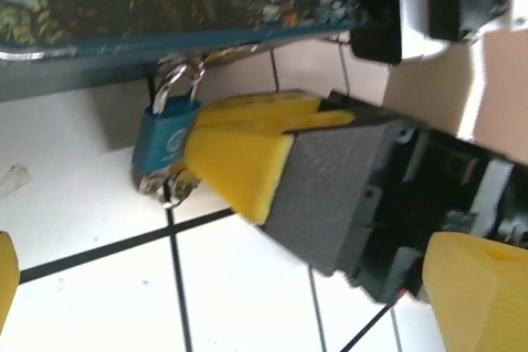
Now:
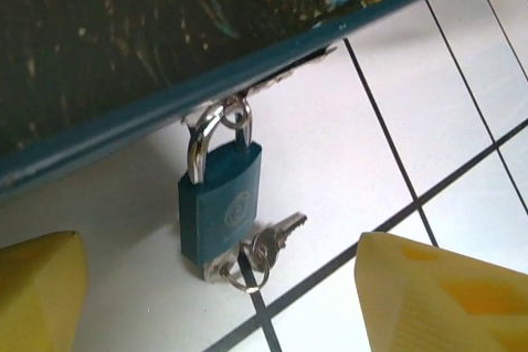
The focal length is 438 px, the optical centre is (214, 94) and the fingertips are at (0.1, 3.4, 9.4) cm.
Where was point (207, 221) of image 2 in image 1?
[156, 139]
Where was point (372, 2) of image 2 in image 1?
[289, 26]
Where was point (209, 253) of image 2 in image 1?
[151, 164]
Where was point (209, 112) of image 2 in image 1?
[179, 68]
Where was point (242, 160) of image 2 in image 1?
[188, 108]
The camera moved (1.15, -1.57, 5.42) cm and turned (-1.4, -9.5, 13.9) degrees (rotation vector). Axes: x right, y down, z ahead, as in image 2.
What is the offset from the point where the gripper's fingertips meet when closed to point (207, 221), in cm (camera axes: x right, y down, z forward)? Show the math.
Match in image 1: (156, 139)
Lens distortion: small
Corrected for the turn = (156, 139) rotated by (1.4, 9.5, -13.9) degrees = (239, 132)
Disparity in y = 132 − 221 = -89 px
Pixels from centre = 132 − 94 = 38 px
Depth = (focal length × move down − pixels from centre × move ahead) ÷ disparity = (438 × (-1.57) − 38 × 5.42) ÷ (-89) = (-687.66 − 205.96) ÷ (-89) = -893.62 ÷ (-89) = 10.0 cm
Right of the camera = (x − centre x) × depth ÷ focal length = (207 − 214) × 10.0 ÷ 438 = -0.2 cm
Down from the camera = (y − centre y) × depth ÷ focal length = (221 − 94) × 10.0 ÷ 438 = 2.9 cm
From the fingertips = (right, down, depth) − fingertips = (-0.2, 2.9, 10.0) − (0.1, 3.4, 9.4) = (-0.3, -0.5, 0.6) cm
If I closed now, would that point be between the fingertips? maybe
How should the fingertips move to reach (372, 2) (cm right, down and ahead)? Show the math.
Match in image 1: (289, 26)
Lens distortion: small
Corrected for the turn = (289, 26) rotated by (1.4, 9.5, -13.9) degrees = (345, -14)
Disparity in x = 345 − 372 = -27 px
Pixels from centre = 345 − 214 = 131 px
Depth = (focal length × move right − pixels from centre × move ahead) ÷ disparity = (438 × 1.15 − 131 × 5.42) ÷ (-27) = (503.7 − 710.02) ÷ (-27) = -206.32 ÷ (-27) = 7.6 cm
Right of the camera = (x − centre x) × depth ÷ focal length = (372 − 214) × 7.6 ÷ 438 = 2.7 cm
Down from the camera = (y − centre y) × depth ÷ focal length = (2 − 94) × 7.6 ÷ 438 = -1.6 cm
From the fingertips = (right, down, depth) − fingertips = (2.7, -1.6, 7.6) − (0.1, 3.4, 9.4) = (2.6, -5.0, -1.8) cm
If I closed now, would that point be between the fingertips? no
